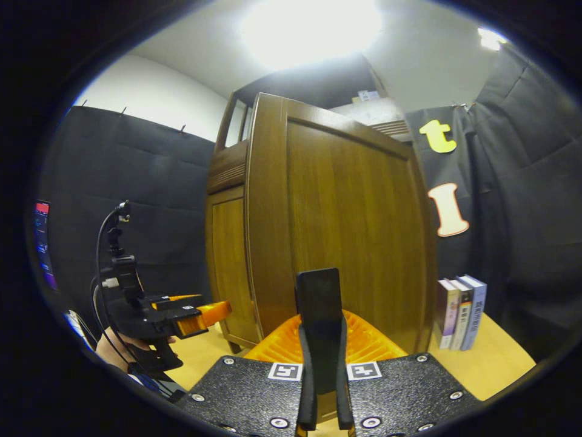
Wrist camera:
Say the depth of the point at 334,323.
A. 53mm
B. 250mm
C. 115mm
C
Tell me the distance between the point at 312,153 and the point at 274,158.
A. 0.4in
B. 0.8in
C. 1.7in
C
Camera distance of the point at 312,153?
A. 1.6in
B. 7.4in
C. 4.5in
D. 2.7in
B
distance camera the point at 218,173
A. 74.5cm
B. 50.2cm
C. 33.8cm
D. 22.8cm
B
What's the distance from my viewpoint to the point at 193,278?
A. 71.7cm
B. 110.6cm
B
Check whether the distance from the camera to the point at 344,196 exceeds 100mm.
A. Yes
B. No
A
